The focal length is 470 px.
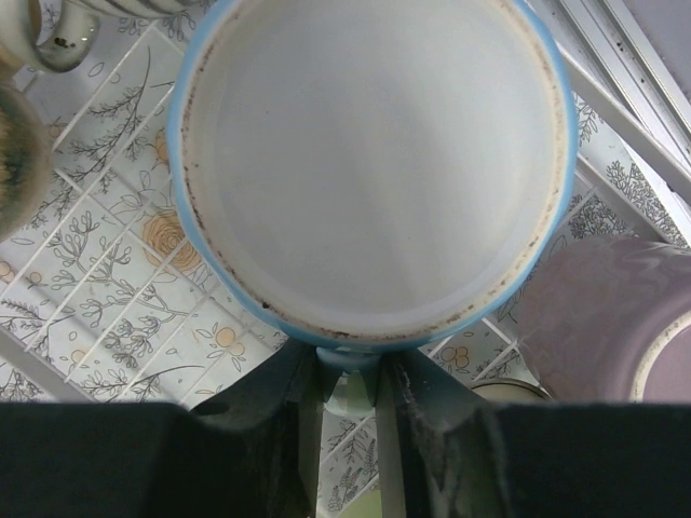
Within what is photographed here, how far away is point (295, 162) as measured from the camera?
0.316ft

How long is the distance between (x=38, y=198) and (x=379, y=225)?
0.632ft

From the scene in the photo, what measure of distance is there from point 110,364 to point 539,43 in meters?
0.29

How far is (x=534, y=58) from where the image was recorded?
91 millimetres

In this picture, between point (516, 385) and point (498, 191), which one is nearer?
point (498, 191)

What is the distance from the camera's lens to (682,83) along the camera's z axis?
0.28m

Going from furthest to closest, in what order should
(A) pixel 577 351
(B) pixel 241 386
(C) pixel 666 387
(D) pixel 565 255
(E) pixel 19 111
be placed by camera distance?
1. (D) pixel 565 255
2. (E) pixel 19 111
3. (A) pixel 577 351
4. (C) pixel 666 387
5. (B) pixel 241 386

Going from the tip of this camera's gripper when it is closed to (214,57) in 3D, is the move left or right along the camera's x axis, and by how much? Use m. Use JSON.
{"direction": "left", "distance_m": 0.026}

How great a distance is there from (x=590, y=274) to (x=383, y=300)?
0.428ft

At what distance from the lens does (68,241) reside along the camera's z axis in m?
0.28

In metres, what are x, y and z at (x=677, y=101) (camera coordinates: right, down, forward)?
(0.207, -0.098, 0.286)

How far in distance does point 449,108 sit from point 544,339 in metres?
0.14

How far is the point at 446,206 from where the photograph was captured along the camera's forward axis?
0.319 ft

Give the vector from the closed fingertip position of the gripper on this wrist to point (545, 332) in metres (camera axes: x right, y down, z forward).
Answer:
(0.086, 0.012, 0.053)

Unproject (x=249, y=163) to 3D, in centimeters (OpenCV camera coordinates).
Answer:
(-1.9, -1.9, 9.6)

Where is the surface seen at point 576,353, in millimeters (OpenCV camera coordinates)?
(86, 35, 171)

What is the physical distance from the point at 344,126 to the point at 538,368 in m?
0.16

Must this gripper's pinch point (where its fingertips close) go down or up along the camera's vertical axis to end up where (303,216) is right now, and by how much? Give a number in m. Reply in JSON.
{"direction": "up", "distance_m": 0.029}

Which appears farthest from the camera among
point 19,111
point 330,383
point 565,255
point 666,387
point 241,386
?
point 565,255

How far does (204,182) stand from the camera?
3.73 inches

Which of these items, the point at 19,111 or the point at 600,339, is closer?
the point at 600,339

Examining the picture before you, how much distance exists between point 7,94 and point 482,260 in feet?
0.68

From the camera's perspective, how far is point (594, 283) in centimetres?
18.3

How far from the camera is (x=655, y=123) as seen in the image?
0.28 metres

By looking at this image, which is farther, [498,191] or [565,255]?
[565,255]

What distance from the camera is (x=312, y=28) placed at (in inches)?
3.60

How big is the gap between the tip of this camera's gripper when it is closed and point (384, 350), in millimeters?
51
